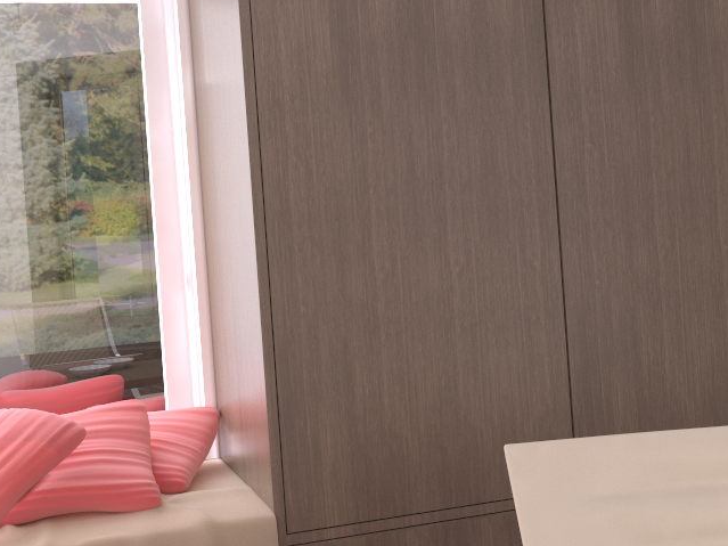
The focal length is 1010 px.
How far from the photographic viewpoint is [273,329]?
6.86 ft

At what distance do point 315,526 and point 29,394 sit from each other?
3.08 ft

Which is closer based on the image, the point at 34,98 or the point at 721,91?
the point at 721,91

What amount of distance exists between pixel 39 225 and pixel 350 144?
97 centimetres

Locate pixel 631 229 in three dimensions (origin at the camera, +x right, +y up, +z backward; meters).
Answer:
(0.62, 0.10, -2.36)

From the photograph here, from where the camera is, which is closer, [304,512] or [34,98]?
[304,512]

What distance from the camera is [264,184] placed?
2.08m

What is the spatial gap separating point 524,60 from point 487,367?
69 centimetres

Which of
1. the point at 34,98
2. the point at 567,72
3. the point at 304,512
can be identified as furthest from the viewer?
the point at 34,98

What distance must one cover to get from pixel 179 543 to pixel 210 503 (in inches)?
7.1

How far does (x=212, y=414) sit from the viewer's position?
2.58m

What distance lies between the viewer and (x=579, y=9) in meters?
2.31

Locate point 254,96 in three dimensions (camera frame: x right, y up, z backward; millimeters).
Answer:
(-226, 365, -2069)

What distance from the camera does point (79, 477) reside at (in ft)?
6.98

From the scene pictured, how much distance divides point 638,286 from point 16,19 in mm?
1707

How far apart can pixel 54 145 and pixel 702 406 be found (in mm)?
1753

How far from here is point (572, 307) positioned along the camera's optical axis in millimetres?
2312

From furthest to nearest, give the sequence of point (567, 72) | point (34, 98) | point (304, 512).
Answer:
point (34, 98) → point (567, 72) → point (304, 512)

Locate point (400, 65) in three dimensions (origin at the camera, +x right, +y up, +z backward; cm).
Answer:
(8, 45, -217)

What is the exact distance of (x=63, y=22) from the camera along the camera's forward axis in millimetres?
2631

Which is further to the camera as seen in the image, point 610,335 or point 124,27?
point 124,27

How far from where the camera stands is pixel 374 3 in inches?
84.7

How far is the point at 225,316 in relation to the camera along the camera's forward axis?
2.45 meters
